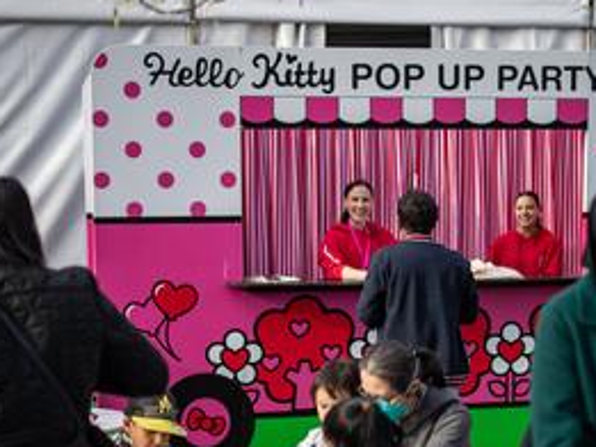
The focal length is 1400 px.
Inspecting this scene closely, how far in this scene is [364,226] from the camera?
7.95 m

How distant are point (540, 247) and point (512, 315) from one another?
47 centimetres

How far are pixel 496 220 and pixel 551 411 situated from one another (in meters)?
6.40

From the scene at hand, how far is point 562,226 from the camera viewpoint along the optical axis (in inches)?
346

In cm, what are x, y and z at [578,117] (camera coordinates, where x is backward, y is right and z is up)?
(-815, 165, 62)

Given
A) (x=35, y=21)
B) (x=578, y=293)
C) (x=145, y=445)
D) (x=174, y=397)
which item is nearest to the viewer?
(x=578, y=293)

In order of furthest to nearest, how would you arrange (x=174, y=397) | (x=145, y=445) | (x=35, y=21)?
(x=35, y=21) > (x=174, y=397) > (x=145, y=445)

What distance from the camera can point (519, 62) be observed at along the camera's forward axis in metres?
8.04

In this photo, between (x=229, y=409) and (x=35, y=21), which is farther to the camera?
(x=35, y=21)

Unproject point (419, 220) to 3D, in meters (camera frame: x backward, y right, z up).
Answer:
(-6.79, 0.59, 0.02)

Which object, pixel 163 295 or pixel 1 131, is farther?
pixel 1 131

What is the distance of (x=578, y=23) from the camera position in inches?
405

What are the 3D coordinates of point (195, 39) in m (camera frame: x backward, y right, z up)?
(-9.78, -0.71, 1.28)

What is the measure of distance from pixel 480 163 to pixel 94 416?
10.8 ft

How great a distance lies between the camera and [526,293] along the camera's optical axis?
8152mm

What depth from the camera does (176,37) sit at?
9.97 m

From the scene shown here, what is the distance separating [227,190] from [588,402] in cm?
515

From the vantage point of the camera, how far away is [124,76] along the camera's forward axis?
24.5ft

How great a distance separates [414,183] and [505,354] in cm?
126

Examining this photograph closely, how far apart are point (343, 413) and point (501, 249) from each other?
493 centimetres

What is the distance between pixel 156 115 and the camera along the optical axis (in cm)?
750

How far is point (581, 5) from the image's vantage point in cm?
1026
